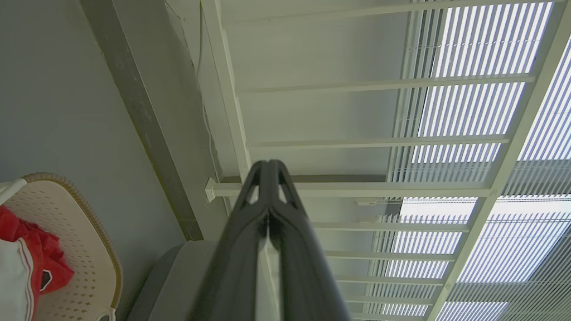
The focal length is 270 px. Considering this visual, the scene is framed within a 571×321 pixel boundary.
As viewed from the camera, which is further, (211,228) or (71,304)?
(211,228)

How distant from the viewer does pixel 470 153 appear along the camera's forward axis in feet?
3.294

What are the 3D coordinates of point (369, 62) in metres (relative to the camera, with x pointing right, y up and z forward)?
(0.281, 0.328, 0.929)

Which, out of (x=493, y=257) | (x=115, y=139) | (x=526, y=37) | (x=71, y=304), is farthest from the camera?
(x=493, y=257)

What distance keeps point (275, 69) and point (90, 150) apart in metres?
0.643

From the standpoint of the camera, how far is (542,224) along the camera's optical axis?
1196 millimetres

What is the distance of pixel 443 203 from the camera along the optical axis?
107.6 cm

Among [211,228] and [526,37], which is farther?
[211,228]

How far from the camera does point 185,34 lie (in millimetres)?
841

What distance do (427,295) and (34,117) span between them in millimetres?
1624

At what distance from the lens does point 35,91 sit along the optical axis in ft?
1.344

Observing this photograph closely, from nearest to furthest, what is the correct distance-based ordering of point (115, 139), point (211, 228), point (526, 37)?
point (115, 139)
point (526, 37)
point (211, 228)

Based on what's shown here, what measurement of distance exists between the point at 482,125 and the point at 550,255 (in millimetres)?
880

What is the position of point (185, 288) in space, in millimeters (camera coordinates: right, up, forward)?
(-233, -299, 613)

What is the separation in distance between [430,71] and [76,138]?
3.138 ft

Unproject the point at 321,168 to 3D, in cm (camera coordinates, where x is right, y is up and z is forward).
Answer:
(14.5, -3.2, 113.6)

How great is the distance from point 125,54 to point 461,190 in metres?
1.056

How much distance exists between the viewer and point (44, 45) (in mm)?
426

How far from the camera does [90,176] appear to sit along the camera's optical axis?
53.1 cm

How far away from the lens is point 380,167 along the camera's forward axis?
1106mm

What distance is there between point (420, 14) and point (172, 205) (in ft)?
3.051

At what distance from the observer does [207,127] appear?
40.33 inches

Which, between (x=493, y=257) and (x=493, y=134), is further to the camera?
(x=493, y=257)
